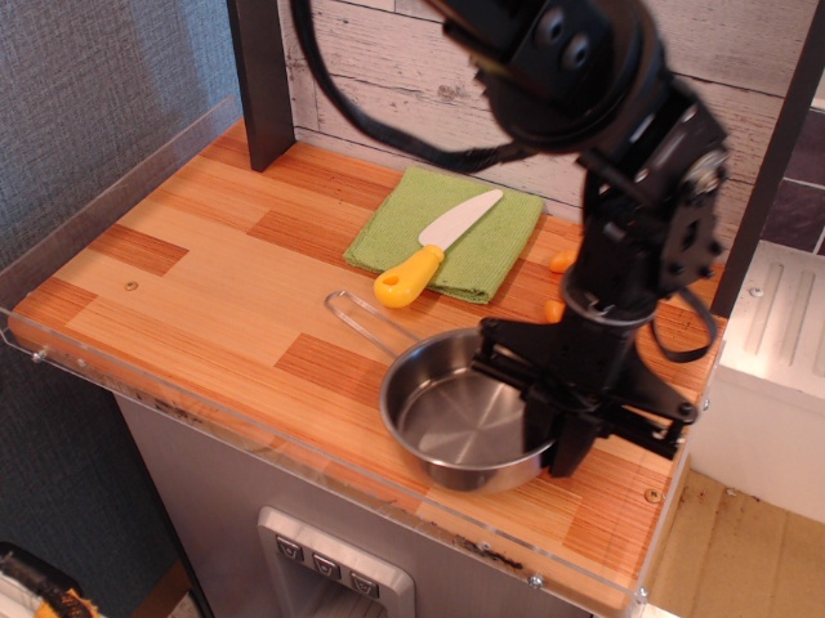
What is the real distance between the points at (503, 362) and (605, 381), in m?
0.054
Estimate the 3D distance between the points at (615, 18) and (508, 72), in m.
0.029
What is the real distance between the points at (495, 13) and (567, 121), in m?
0.043
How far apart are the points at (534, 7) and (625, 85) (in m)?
0.035
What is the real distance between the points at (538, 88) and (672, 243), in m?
0.112
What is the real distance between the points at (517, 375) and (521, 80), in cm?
19.8
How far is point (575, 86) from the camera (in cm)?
19.8
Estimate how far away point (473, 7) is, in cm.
16.7
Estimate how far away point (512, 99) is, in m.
0.216
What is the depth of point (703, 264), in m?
0.308
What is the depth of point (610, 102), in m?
0.200
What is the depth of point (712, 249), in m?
0.304
